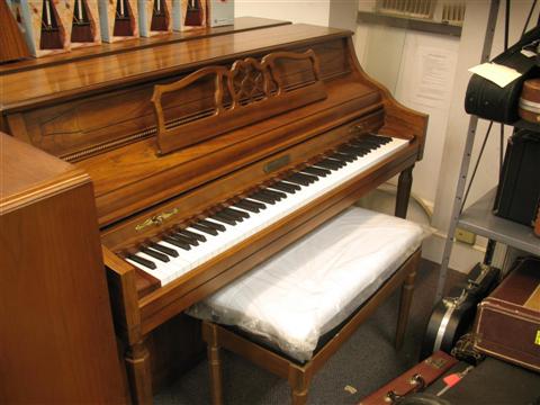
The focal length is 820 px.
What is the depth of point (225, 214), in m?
2.739
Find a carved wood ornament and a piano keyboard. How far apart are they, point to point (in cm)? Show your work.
Carved wood ornament: at (244, 97), depth ≈ 302.6 cm
Piano keyboard: at (260, 209), depth ≈ 277.9 cm
Difference in the image plane ≈ 41.8 cm
Depth difference = 302.6 - 277.9 = 24.7 cm
Total distance = sqrt(difference in the image plane^2 + depth difference^2) = sqrt(41.8^2 + 24.7^2) = 48.6 cm
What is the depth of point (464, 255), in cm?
407.7
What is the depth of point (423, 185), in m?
4.224
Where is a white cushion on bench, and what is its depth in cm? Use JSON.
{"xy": [314, 281], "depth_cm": 277.9}
